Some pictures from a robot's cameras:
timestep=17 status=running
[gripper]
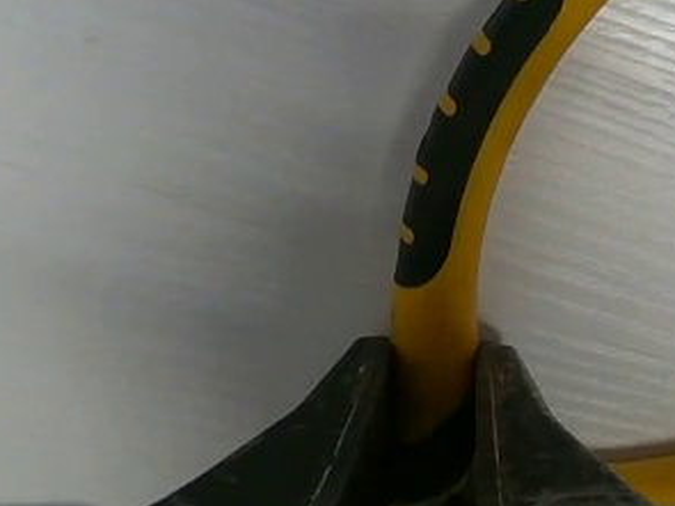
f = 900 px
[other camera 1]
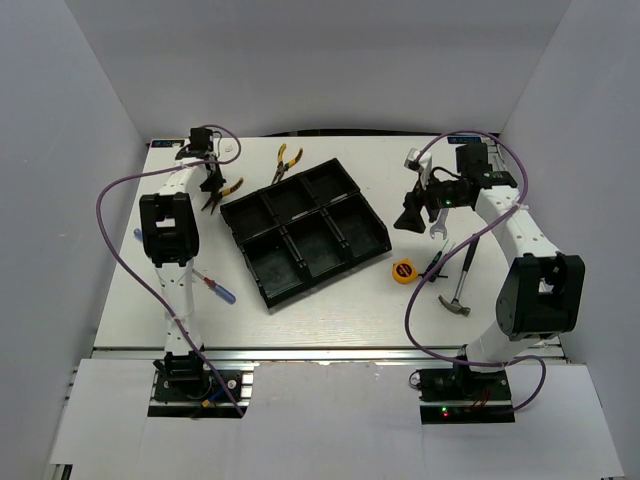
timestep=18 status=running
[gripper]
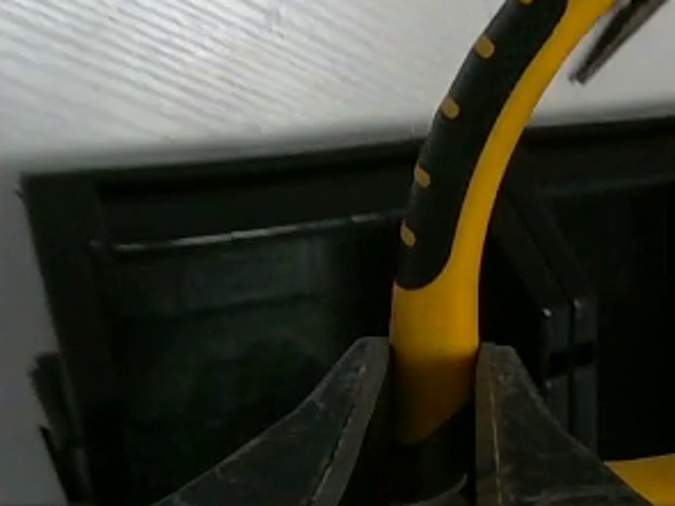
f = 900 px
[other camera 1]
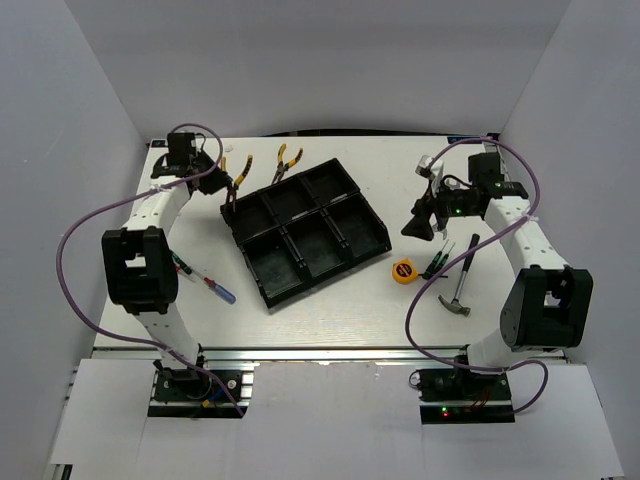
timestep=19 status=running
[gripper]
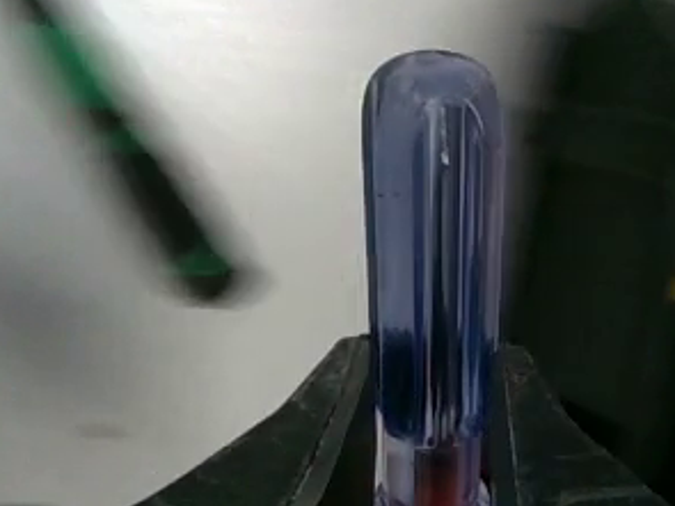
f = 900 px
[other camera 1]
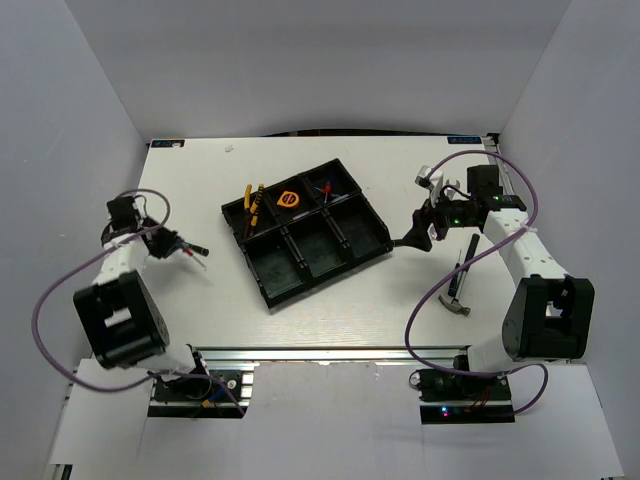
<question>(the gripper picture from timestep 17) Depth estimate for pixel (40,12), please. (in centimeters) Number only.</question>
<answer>14</answer>
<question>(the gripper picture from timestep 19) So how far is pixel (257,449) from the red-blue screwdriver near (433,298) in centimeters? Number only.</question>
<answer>4</answer>
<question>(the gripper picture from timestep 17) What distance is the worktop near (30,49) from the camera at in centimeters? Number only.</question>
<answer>15</answer>
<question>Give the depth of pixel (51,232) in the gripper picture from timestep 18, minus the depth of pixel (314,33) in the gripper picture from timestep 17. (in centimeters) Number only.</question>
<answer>7</answer>
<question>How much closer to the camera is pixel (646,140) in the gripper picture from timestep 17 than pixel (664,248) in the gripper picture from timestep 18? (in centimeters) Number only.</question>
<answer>21</answer>
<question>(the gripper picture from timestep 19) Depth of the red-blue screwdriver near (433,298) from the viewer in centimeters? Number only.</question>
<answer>13</answer>
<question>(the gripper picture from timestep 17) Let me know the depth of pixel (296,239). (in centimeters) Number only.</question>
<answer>15</answer>
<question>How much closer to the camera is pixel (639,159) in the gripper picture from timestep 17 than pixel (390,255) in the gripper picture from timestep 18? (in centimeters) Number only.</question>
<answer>15</answer>
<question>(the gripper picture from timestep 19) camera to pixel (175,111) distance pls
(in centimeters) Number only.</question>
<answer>24</answer>
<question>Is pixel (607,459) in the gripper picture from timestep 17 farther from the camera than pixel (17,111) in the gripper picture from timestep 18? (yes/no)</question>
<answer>No</answer>
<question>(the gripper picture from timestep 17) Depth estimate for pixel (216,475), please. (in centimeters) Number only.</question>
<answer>9</answer>
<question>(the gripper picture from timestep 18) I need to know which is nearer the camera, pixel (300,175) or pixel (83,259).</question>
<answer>pixel (83,259)</answer>
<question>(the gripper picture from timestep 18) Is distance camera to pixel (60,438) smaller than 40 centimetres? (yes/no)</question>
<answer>Yes</answer>
